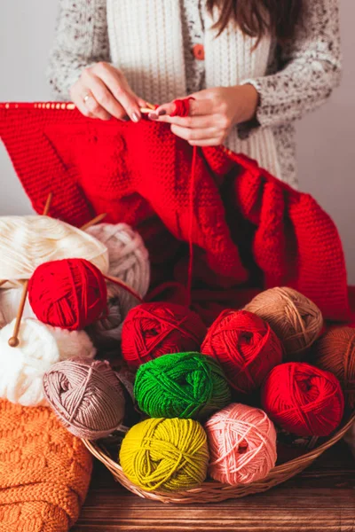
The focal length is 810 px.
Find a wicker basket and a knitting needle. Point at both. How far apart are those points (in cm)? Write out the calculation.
Wicker basket: pixel (216, 488), depth ≈ 85.2 cm
Knitting needle: pixel (24, 292), depth ≈ 96.6 cm
Offset across the image ≈ 30.3 cm
Depth offset = 96.6 - 85.2 = 11.4 cm
Distance = √(offset across the image² + depth offset²) = √(30.3² + 11.4²) = 32.4 cm
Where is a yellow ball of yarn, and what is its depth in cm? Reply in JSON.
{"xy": [165, 454], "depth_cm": 80.8}
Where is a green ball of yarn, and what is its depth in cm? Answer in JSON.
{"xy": [181, 387], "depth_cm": 83.4}
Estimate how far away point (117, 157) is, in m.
1.065
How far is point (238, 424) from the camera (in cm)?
83.2
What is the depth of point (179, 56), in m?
1.116
